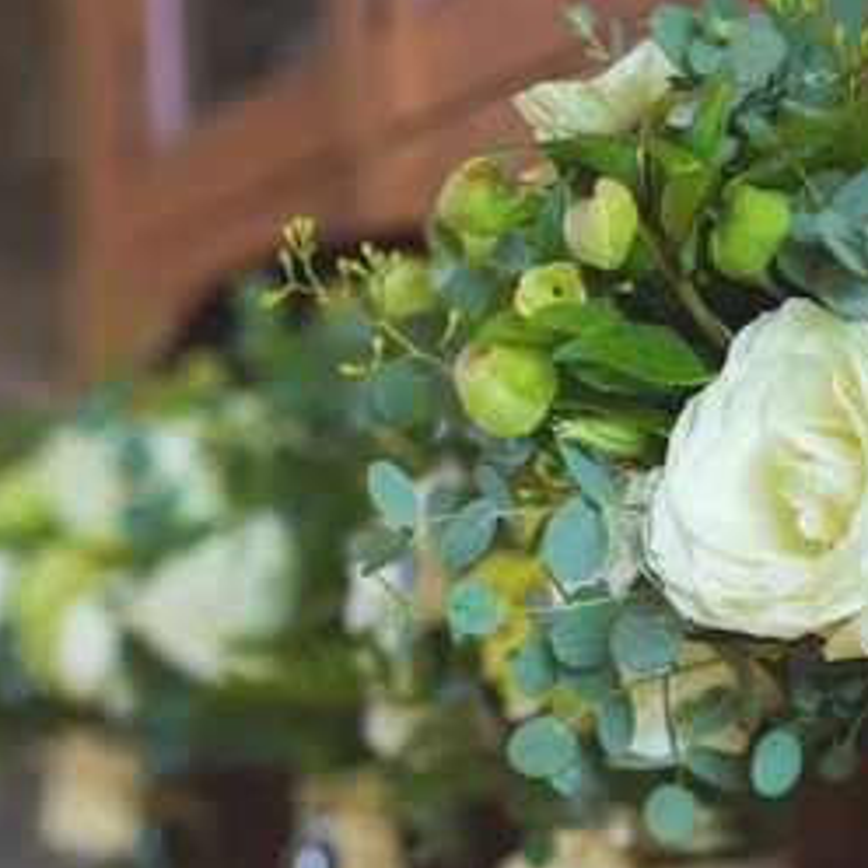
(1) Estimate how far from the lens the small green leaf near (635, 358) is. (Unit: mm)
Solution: 878 mm
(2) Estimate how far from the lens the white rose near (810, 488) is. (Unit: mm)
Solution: 855 mm
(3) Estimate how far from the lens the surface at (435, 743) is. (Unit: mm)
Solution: 1296 mm
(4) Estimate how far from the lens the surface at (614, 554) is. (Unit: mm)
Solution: 921 mm
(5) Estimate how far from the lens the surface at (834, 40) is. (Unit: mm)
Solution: 912 mm
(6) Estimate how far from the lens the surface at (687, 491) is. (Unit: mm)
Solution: 861 mm
